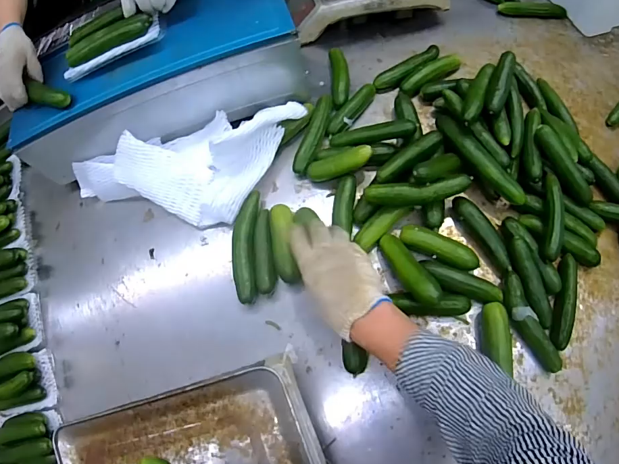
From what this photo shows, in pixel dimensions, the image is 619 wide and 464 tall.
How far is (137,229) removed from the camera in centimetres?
64.4

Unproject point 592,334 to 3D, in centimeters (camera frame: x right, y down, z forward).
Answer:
(42.1, 14.1, 49.4)

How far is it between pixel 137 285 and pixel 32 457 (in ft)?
1.135

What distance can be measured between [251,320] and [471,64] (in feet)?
1.911

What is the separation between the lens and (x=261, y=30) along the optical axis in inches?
20.55

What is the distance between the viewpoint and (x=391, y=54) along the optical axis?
0.711 meters

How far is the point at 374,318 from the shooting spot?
0.443m

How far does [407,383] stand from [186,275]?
14.38 inches

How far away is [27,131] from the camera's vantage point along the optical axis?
1.776 ft

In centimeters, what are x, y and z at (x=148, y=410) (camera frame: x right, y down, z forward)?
(-18.8, 20.8, 42.6)

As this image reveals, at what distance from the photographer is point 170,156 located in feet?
1.980

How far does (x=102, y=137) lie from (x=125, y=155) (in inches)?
2.43

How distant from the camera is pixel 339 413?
507 mm

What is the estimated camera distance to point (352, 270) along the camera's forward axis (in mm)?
475

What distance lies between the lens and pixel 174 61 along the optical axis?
0.529 m

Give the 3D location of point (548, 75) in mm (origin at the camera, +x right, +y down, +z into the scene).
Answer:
(454, -304, 653)

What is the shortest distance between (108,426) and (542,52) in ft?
3.162

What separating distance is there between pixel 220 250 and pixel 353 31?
1.587 feet
